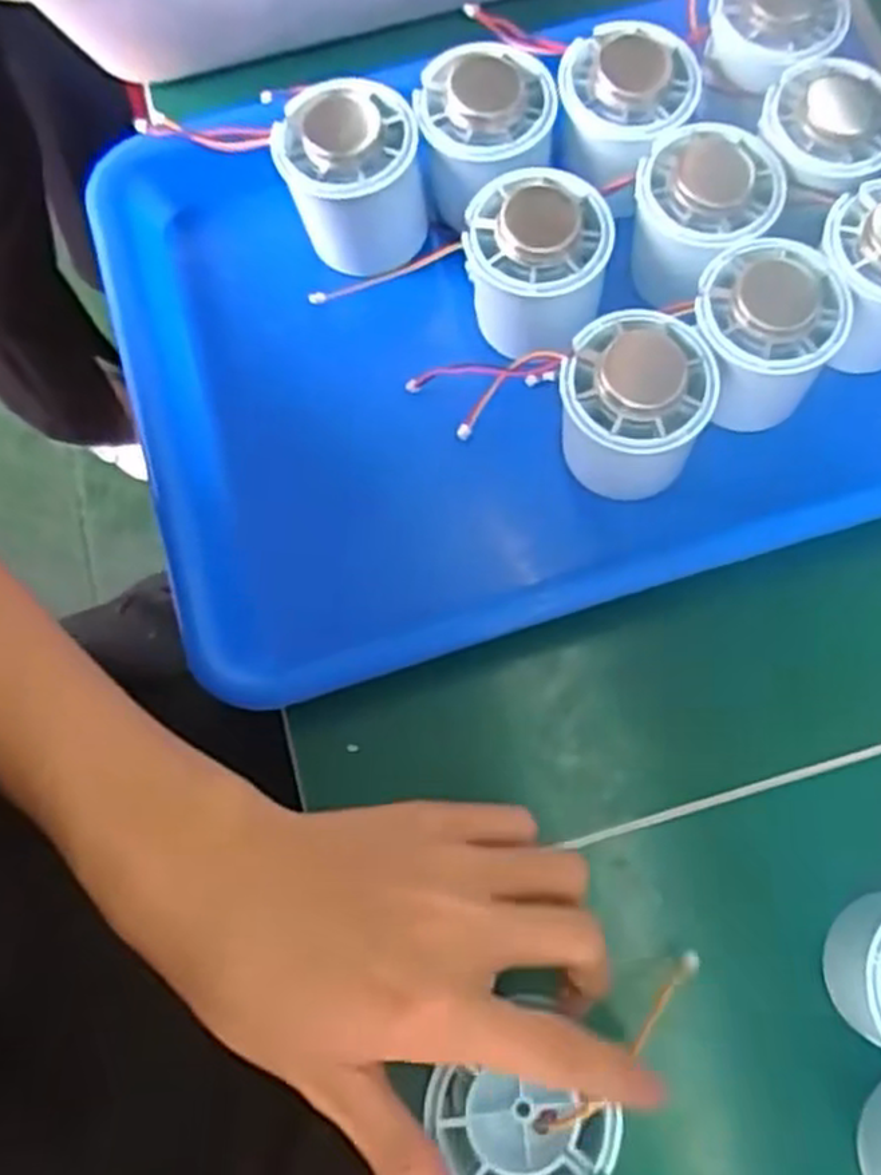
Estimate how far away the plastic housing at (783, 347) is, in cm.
35.2
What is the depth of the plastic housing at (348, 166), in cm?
37.6
